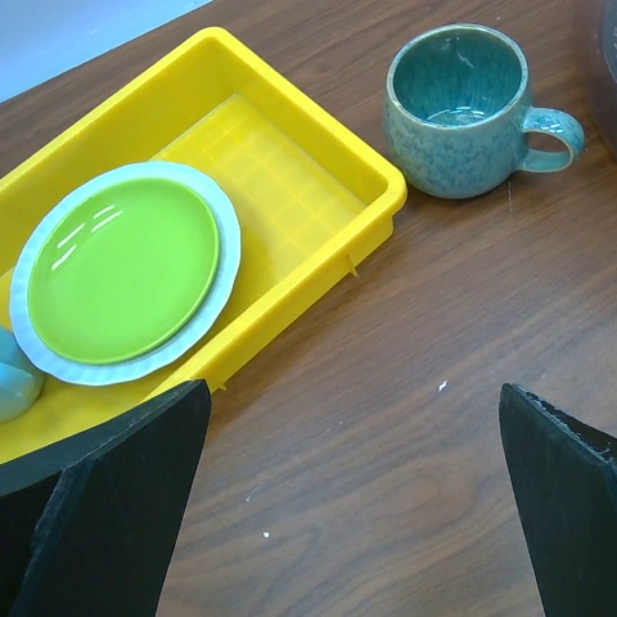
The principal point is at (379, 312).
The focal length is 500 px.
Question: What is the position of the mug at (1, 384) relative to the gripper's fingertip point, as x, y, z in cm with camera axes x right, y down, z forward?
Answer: (-22.8, 2.1, 16.1)

